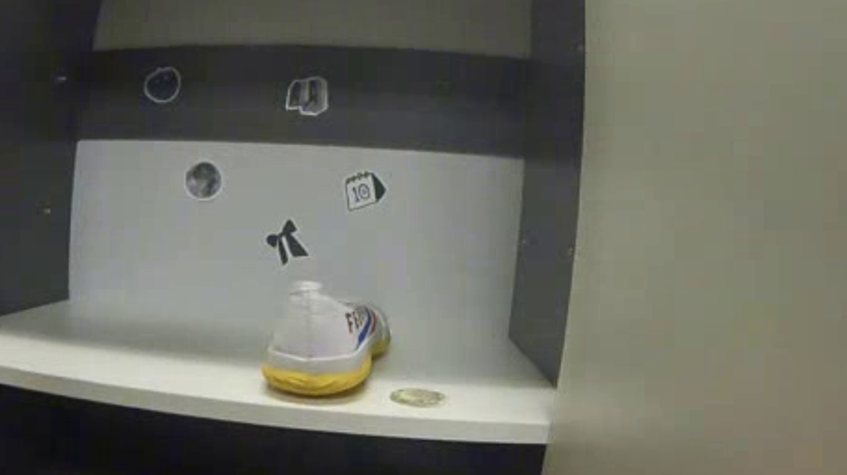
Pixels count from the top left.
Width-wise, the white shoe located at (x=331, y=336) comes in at 0.067 m.
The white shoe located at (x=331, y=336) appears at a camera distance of 0.373 m.
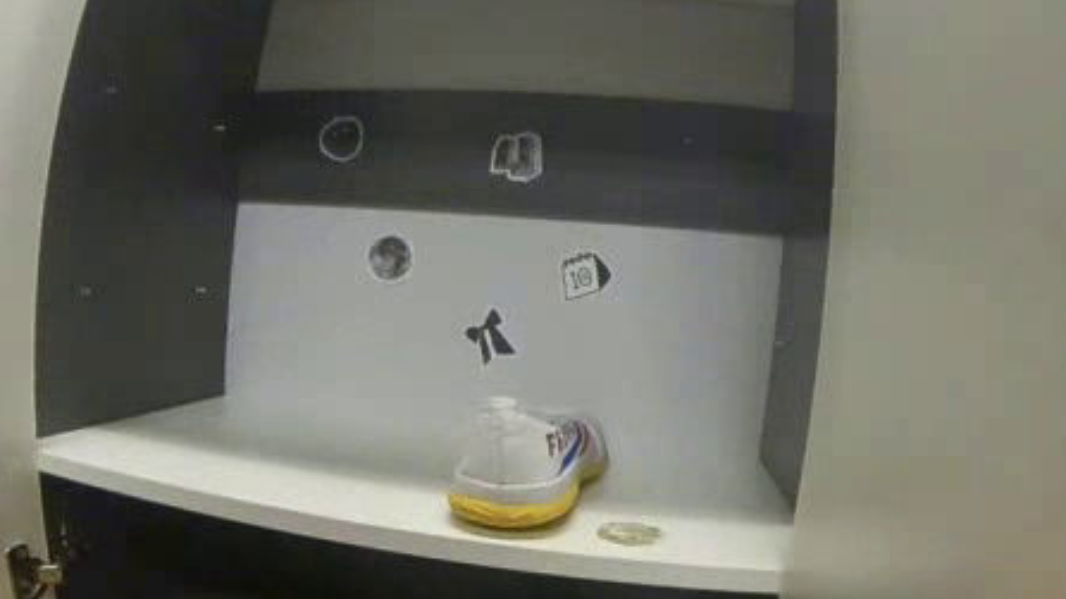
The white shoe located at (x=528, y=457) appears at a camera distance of 0.402 m.
